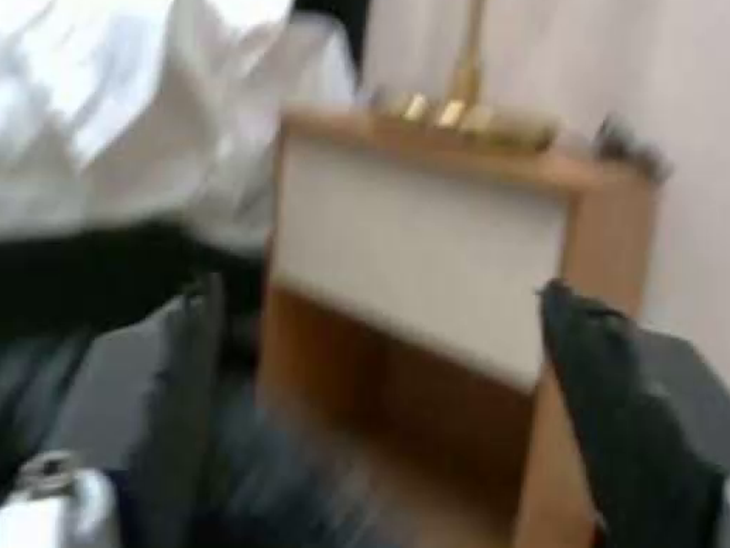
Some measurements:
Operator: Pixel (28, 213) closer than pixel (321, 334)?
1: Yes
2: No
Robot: 1
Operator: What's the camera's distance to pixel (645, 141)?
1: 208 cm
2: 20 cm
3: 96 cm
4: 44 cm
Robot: 3
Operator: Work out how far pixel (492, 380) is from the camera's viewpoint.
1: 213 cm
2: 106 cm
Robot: 2
